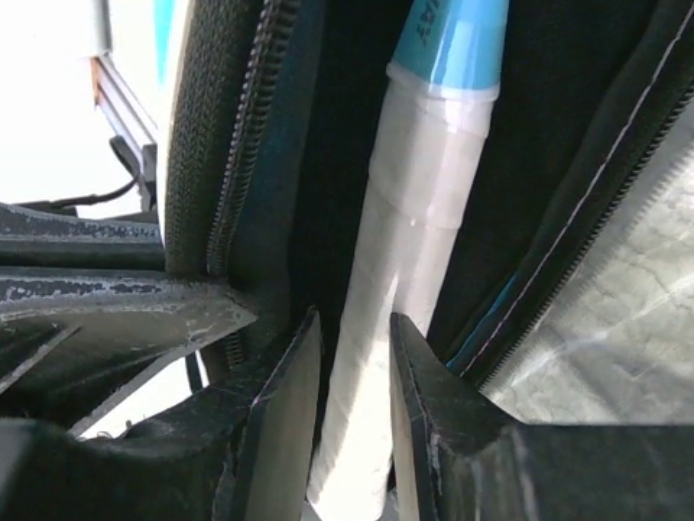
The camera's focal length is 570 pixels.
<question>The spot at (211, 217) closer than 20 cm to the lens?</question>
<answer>Yes.</answer>
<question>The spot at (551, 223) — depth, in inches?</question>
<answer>5.5 in.</answer>
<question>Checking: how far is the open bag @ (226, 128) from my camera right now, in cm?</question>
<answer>8.1 cm.</answer>
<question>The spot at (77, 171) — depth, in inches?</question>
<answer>25.0 in.</answer>
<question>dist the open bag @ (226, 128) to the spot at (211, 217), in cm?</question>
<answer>2.1 cm.</answer>
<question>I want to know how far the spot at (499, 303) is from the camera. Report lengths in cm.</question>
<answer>15.8 cm.</answer>
